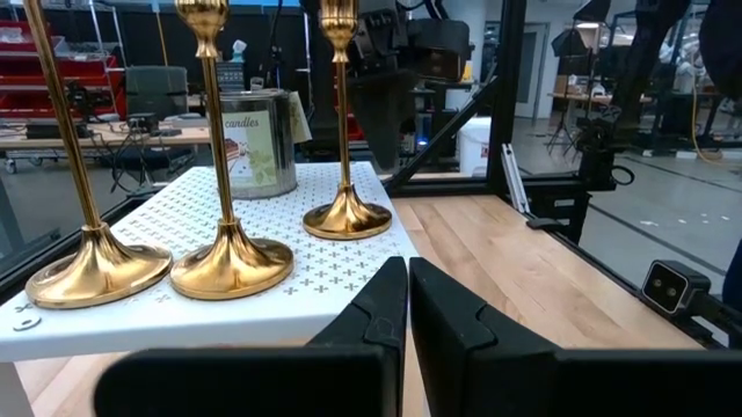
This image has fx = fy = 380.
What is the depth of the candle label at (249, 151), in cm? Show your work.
Physical size ≈ 6.3 cm
Opposite edges: (245, 112), (254, 187)
Size in pixels = √((254 - 245)² + (187 - 112)²) = 76 px
Depth = focal length · physical size / size in pixels = 380 · 6.3 / 76 = 31.5 cm
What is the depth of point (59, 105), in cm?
17.6
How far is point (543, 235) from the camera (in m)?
0.600
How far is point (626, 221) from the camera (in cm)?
276.7
